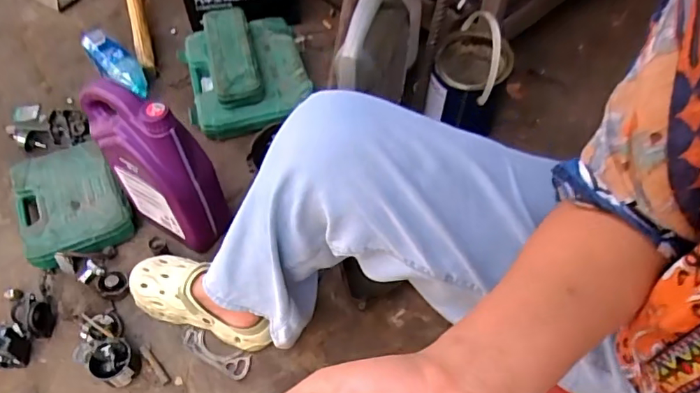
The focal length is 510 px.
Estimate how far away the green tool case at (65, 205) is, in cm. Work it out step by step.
Endpoints: (20, 236), (126, 196)
Actual size ≈ 21.4 cm
Apparent size = √((126 − 20)² + (236 − 196)²) = 113 px
Depth = focal length × actual size / apparent size = 510 × 21.4 / 113 = 96.6 cm
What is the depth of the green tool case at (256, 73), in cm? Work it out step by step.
Endpoints: (235, 7), (235, 137)
Actual size ≈ 28.0 cm
Apparent size = 137 − 7 = 130 px
Depth = focal length × actual size / apparent size = 510 × 28.0 / 130 = 109.8 cm
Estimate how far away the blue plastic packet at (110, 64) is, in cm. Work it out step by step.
Endpoints: (82, 35), (148, 94)
Actual size ≈ 19.4 cm
Apparent size = √((148 − 82)² + (94 − 35)²) = 89 px
Depth = focal length × actual size / apparent size = 510 × 19.4 / 89 = 111.2 cm
